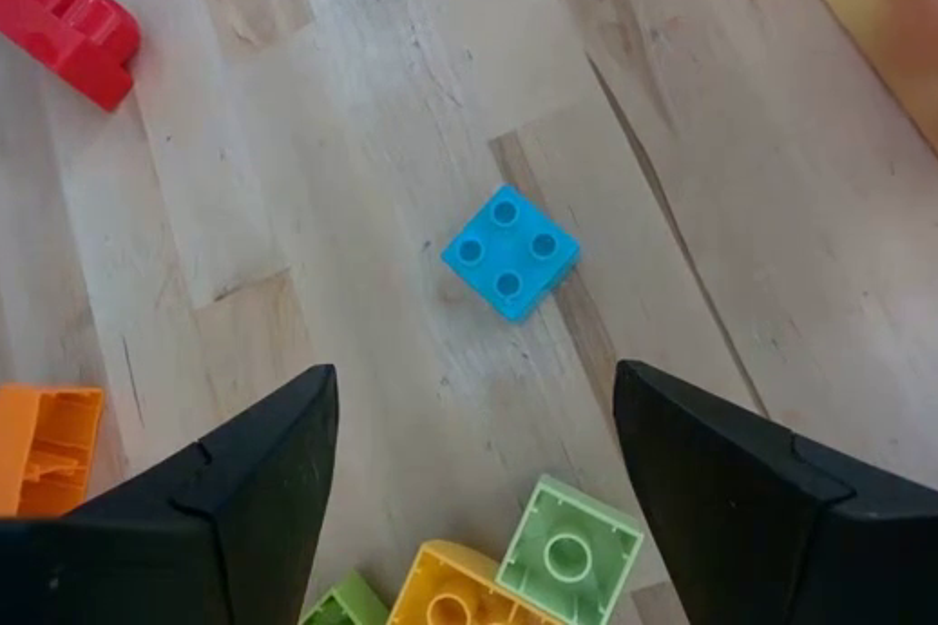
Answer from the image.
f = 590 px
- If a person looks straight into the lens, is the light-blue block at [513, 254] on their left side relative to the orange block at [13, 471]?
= yes
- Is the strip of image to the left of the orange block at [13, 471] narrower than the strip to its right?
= yes
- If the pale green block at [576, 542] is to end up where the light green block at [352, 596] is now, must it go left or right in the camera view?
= left
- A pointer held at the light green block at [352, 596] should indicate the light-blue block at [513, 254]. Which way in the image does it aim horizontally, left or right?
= right
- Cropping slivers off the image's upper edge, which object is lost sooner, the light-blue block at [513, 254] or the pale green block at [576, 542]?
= the light-blue block
